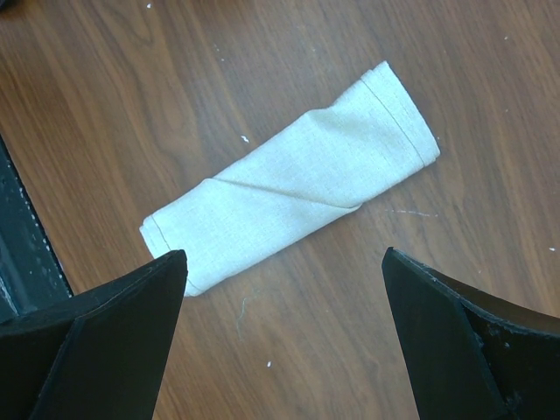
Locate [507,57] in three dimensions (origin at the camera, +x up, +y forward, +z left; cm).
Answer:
(13.0, 28.0, -18.2)

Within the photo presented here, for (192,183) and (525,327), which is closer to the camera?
(525,327)

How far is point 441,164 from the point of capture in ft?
0.962

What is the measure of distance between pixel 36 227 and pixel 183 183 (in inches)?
6.43

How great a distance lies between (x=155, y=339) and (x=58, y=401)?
0.047m

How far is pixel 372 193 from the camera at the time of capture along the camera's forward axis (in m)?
0.282

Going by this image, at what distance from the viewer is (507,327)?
0.220 feet

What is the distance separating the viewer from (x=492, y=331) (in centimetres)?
7.1

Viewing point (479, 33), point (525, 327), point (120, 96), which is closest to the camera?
point (525, 327)

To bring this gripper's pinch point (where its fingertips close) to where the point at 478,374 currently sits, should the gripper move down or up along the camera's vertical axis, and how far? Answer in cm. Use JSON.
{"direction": "down", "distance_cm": 1.8}

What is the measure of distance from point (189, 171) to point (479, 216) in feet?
0.858

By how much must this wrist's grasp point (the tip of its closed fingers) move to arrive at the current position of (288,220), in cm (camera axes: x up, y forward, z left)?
(1.3, 14.0, -0.3)

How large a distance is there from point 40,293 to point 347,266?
12.27 inches

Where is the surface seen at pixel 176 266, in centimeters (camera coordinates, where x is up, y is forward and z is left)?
(-2.0, 13.7, 4.4)

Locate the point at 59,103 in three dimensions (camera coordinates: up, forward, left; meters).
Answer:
(0.109, 0.330, 0.221)

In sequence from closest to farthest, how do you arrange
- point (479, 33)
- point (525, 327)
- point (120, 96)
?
1. point (525, 327)
2. point (479, 33)
3. point (120, 96)

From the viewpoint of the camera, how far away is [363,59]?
293 millimetres

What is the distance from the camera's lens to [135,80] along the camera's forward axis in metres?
0.319

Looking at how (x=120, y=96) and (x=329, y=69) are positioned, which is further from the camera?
(x=120, y=96)

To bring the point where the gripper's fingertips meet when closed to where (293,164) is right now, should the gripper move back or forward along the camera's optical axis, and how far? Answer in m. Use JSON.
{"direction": "forward", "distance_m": 0.140}

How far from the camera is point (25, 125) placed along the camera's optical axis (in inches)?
13.27

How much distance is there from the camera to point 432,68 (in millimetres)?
287

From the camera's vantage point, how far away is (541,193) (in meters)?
0.286

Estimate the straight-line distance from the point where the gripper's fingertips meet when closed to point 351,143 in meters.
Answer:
0.162

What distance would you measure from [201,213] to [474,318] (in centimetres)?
25.1

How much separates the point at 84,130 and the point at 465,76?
1.147 ft

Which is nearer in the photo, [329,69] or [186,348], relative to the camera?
[329,69]
